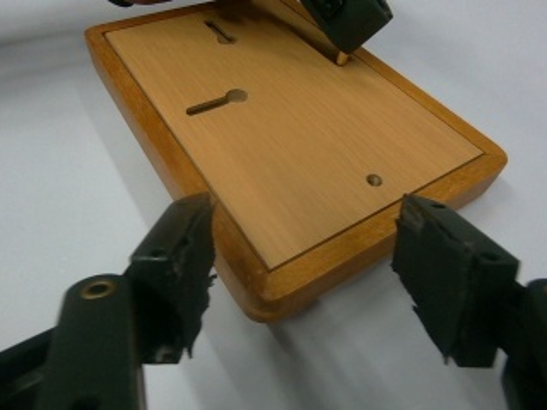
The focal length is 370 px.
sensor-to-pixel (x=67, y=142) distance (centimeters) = 18.7
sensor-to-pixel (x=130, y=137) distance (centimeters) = 18.8
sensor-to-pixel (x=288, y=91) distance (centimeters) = 17.0
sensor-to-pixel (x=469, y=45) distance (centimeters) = 22.2
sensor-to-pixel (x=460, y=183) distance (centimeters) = 14.0
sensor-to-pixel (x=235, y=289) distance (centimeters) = 12.2
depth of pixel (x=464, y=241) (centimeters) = 6.8
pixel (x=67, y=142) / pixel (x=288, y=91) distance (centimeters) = 11.5
